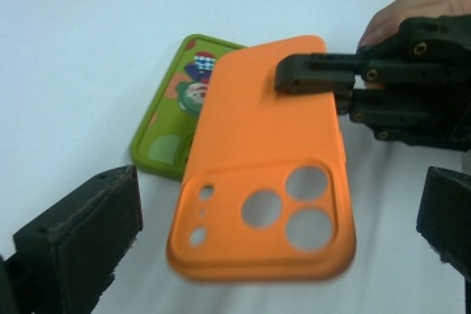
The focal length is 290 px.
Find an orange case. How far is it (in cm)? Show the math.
Pixel: (268, 140)
Edge pixels: (188, 159), (344, 157)
Span in pixels = √((344 − 188)² + (159 − 157)²) = 156 px
Physical span ≈ 6.9 cm
Depth = focal length × physical span ÷ span in pixels = 290 × 6.9 ÷ 156 = 12.8 cm
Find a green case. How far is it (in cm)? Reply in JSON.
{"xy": [162, 140], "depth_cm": 21.6}
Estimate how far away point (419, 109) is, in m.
0.153
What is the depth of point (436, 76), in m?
0.133
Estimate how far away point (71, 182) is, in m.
0.201
